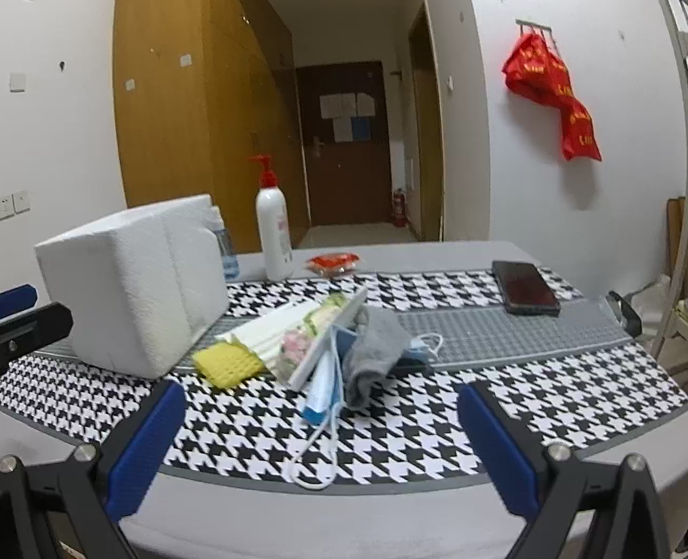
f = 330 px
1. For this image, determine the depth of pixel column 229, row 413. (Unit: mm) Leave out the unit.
249
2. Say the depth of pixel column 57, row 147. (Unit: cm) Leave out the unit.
93.2
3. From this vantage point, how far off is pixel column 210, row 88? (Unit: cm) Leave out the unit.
132.2
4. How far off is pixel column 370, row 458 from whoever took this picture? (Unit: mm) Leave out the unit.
203
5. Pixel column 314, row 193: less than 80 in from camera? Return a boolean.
False
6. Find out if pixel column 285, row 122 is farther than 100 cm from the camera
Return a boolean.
True
